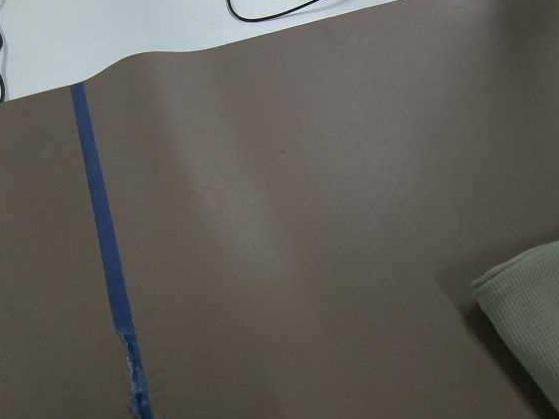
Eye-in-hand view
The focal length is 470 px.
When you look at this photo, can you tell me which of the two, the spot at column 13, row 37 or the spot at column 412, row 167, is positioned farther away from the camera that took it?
the spot at column 13, row 37

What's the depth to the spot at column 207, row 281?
0.269 m

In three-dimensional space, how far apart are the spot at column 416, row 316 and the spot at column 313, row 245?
0.070 m

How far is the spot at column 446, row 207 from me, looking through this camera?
0.287 m

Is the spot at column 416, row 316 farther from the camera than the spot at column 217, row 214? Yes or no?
no

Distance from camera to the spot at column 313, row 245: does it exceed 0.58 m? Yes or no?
no

